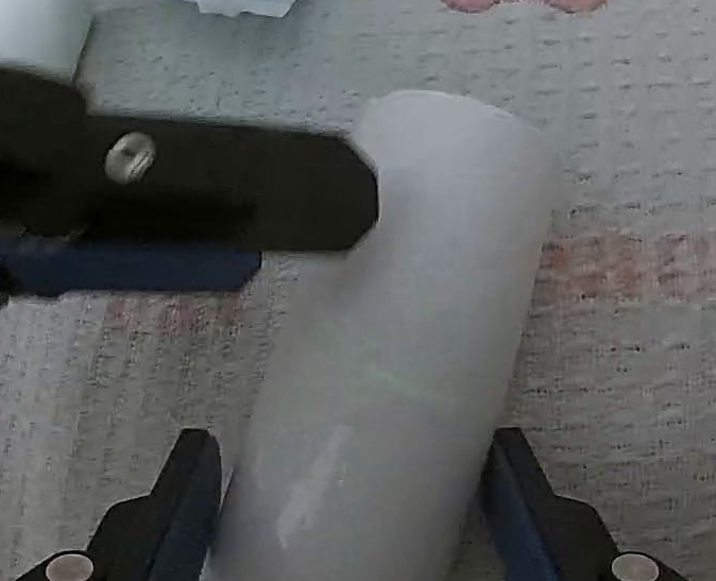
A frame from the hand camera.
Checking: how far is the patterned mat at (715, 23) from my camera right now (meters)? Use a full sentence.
Looking through the camera, the patterned mat at (715, 23) is about 0.117m away.

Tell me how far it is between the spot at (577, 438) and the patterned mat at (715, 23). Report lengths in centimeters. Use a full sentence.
The spot at (577, 438) and the patterned mat at (715, 23) are 9.2cm apart.

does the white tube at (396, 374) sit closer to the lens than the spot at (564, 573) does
No.

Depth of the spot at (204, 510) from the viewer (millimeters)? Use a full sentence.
From where the picture was taken, the spot at (204, 510) is about 101mm away.

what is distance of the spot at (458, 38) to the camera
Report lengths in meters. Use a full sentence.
From where the picture was taken, the spot at (458, 38) is about 0.140m away.

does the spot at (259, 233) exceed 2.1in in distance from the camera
Yes.

